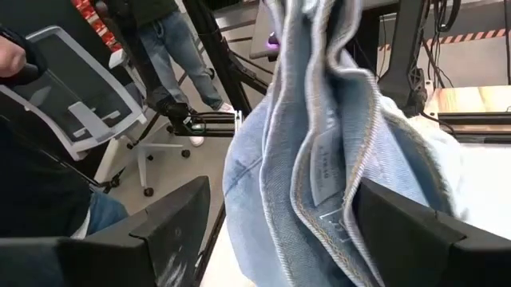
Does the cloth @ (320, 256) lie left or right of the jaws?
Right.

